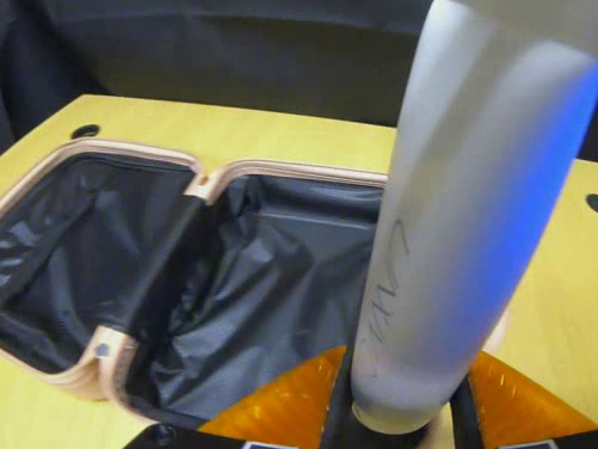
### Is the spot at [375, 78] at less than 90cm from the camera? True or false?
true

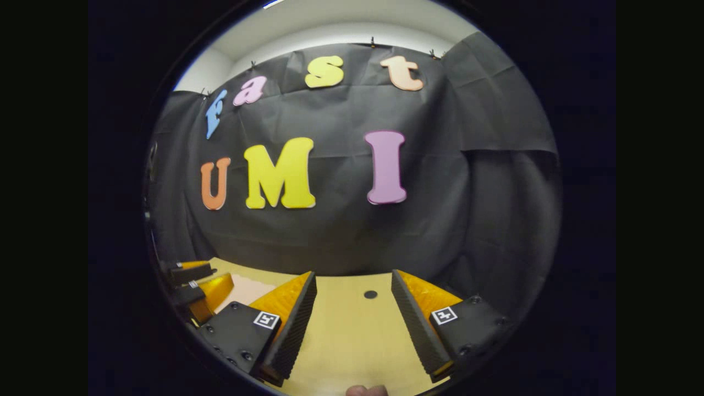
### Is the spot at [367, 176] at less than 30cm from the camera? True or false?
false

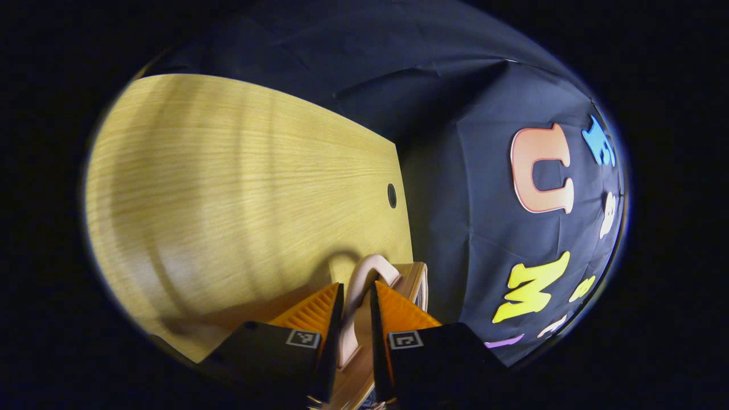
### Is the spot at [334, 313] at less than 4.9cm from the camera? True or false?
false

